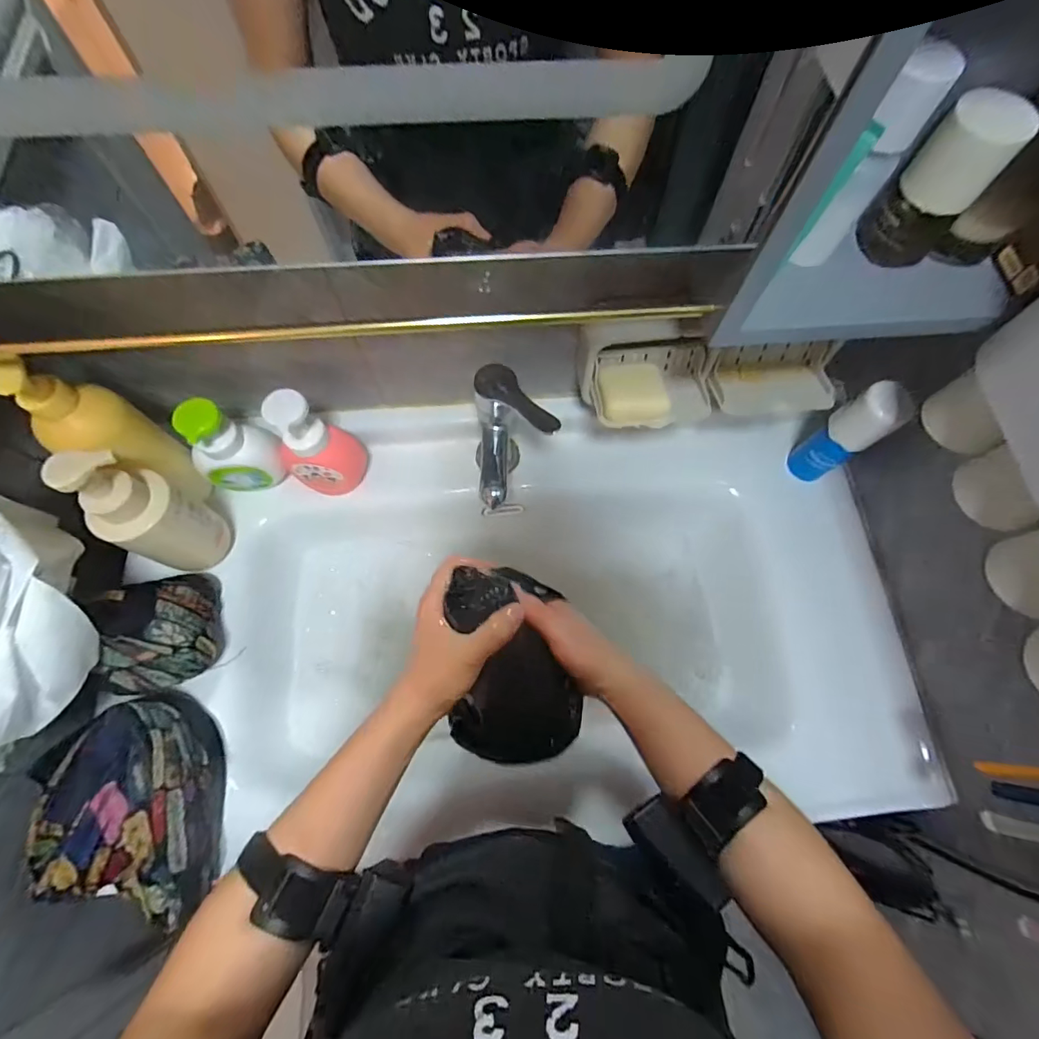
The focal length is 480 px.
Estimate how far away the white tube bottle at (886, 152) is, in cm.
32.0
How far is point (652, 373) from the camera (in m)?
0.446
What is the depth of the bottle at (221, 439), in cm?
55.2
